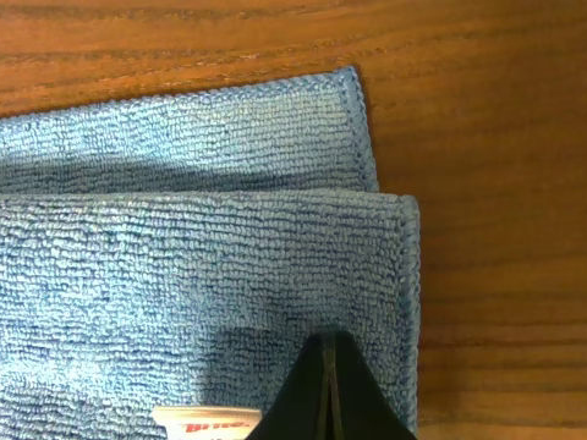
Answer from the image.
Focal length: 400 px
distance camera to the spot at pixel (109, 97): 4.6 inches
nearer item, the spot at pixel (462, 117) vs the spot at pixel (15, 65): the spot at pixel (462, 117)
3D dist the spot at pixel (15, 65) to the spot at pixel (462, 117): 5.0 inches
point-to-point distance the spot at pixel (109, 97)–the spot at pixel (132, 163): 0.8 inches
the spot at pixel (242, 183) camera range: 4.2 inches
